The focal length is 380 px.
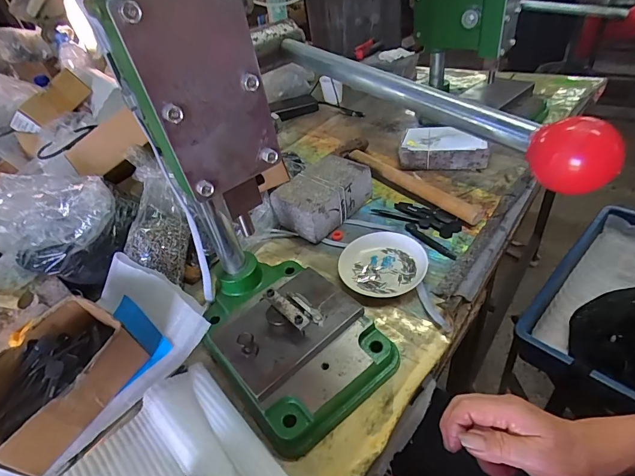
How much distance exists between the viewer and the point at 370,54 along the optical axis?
0.993 m

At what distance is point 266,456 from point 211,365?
5.65 inches

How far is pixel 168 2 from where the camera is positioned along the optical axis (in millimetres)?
203

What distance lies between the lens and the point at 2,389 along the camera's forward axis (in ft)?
1.407

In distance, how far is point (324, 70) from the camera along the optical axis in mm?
274

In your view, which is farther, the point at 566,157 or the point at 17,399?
the point at 17,399

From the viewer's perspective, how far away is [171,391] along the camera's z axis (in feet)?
1.354

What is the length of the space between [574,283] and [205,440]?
662mm

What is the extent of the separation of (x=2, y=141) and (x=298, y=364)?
3.029 feet

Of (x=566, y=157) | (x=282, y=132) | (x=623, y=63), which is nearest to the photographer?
(x=566, y=157)

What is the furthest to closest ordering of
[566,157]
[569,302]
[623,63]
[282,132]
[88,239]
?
[623,63], [282,132], [569,302], [88,239], [566,157]

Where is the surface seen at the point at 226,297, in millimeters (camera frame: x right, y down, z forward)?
(-119, 78, 497)

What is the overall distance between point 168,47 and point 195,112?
0.130ft

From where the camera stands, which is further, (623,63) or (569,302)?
(623,63)

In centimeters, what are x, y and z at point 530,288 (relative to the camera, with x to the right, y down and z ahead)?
(61.4, 14.5, 109.2)

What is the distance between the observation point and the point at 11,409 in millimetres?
403

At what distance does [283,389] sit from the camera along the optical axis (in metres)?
0.384

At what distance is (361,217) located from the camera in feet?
2.055

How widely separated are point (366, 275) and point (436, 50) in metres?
0.485

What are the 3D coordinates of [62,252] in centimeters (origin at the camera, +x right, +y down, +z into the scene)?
(-34.0, 2.0, 50.3)

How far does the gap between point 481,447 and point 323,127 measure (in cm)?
72.2

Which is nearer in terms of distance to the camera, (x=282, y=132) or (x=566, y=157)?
(x=566, y=157)

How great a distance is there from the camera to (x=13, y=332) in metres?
0.501
